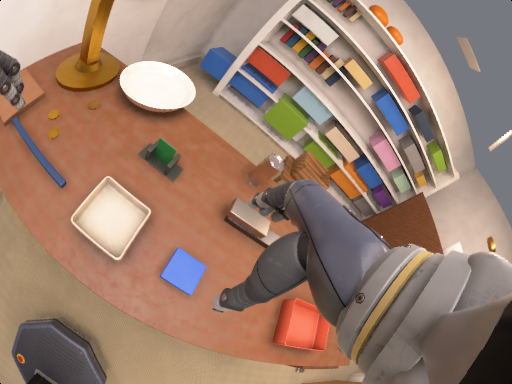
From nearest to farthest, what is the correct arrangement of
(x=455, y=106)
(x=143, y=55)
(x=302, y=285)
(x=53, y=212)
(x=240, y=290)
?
(x=240, y=290) < (x=53, y=212) < (x=302, y=285) < (x=143, y=55) < (x=455, y=106)

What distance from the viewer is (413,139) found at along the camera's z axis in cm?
202.1

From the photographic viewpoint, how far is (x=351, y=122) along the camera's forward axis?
7.322 ft

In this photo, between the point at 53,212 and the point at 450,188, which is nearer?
the point at 53,212

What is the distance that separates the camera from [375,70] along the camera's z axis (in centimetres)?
148.8

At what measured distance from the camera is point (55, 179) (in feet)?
0.931

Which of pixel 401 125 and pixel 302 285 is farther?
pixel 401 125

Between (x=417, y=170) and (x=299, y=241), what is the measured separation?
302.7 centimetres

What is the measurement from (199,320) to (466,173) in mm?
4517

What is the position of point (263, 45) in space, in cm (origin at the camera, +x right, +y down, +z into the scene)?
(7.9, -154.0, 161.5)

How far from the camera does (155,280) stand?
1.242ft

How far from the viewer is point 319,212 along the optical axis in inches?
3.87

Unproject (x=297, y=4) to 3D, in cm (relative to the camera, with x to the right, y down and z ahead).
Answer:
(40.9, -184.9, 122.1)

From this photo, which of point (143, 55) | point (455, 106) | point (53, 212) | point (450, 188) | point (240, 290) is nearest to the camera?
point (240, 290)

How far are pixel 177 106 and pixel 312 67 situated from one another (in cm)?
184.7

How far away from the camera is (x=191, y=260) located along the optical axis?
0.445 metres

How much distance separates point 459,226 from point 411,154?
1.672 m

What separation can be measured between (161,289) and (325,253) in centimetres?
44.3

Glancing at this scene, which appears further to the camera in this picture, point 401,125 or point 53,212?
point 401,125

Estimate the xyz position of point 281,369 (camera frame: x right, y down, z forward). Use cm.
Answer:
(21.5, 149.8, 112.4)

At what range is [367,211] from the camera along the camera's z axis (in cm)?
287.5

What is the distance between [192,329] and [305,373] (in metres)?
1.740

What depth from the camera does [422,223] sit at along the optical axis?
1.790 metres
